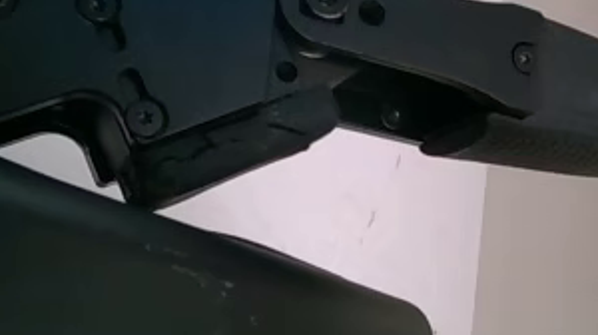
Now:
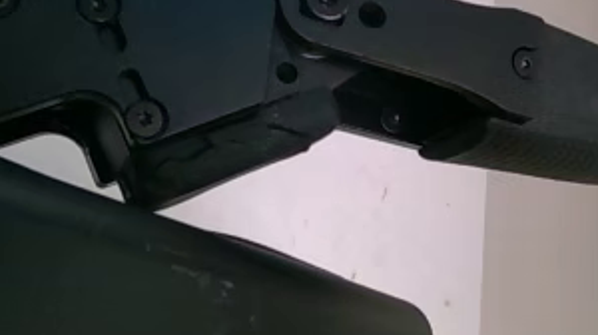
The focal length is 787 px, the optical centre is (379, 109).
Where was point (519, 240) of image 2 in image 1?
[515, 269]
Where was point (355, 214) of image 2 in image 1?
[336, 243]
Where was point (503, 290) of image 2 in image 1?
[497, 319]
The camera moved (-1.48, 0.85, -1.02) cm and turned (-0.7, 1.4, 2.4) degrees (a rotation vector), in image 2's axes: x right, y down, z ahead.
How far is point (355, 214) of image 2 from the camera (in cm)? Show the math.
Match in image 1: (336, 243)
Lens distortion: small
With the camera's turn undone = (336, 243) rotated by (0.7, -1.4, -2.4) degrees = (322, 235)
Shift in x = 322 - 355 = -33 px
Pixels from centre = 322 - 379 = -57 px
Depth = (focal length × move right - pixels from centre × move ahead) / shift = (787 × (-1.48) - (-57) × (-1.02)) / (-33) = (-1164.76 - 58.14) / (-33) = -1222.9 / (-33) = 37.1 cm
